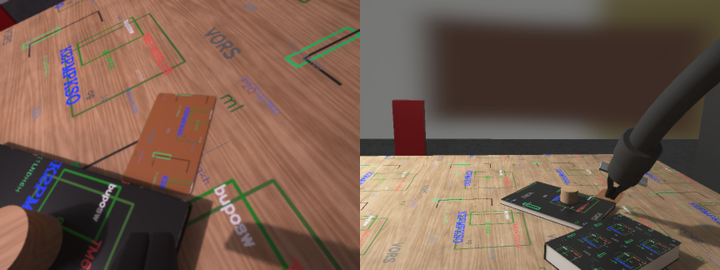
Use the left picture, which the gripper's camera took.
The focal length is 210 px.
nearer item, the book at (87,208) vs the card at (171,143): The book
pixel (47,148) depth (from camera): 19.5 centimetres
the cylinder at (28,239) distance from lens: 11.2 centimetres
